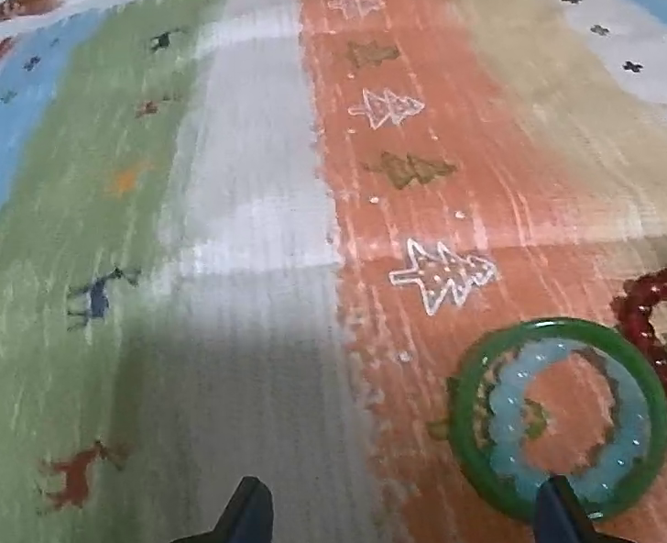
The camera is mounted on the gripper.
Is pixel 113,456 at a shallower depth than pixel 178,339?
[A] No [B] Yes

[B]

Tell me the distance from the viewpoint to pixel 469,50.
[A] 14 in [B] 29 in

[A]

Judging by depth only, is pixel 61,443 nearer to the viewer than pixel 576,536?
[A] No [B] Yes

[A]

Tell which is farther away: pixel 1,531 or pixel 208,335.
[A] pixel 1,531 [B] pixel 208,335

[B]

